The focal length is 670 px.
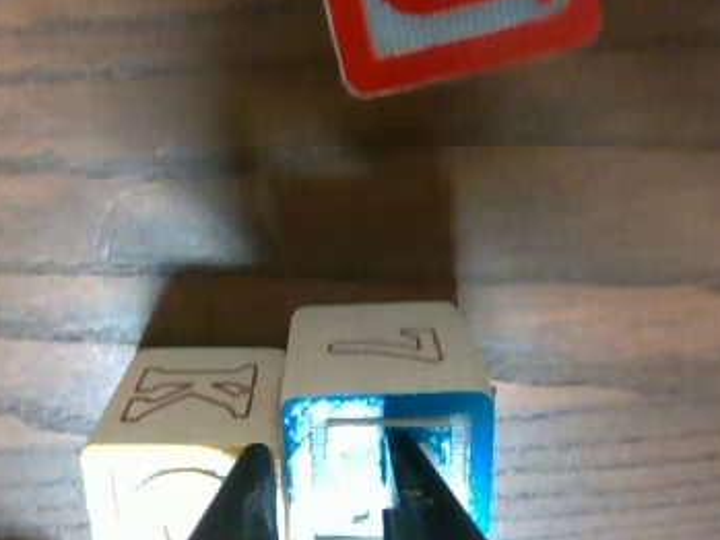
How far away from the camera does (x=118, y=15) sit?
0.334 feet

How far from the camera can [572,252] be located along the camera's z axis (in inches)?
4.69

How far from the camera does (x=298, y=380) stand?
9.5 cm

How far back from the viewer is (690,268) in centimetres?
12.1

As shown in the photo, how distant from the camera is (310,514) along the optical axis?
95 mm

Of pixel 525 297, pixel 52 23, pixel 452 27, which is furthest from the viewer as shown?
pixel 525 297

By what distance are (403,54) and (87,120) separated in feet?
0.192

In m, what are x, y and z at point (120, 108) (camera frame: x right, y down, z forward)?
(-0.040, -0.027, 0.107)

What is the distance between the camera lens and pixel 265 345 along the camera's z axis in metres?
0.123

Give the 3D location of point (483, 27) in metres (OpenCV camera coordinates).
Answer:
(0.014, -0.028, 0.077)

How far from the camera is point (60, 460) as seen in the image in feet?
0.428

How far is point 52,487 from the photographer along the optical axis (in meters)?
0.133

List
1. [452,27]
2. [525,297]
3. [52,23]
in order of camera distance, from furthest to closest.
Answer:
[525,297] → [52,23] → [452,27]

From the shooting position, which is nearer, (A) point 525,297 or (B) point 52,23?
(B) point 52,23

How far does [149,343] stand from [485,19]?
0.082 m

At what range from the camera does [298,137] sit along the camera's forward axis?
0.110 meters

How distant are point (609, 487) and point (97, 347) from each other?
0.103 metres

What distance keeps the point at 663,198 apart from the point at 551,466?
0.182 ft

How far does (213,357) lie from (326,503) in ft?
0.122

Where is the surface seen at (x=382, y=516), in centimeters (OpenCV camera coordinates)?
(0.3, 3.4, 9.4)

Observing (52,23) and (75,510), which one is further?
(75,510)

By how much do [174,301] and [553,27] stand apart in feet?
0.255
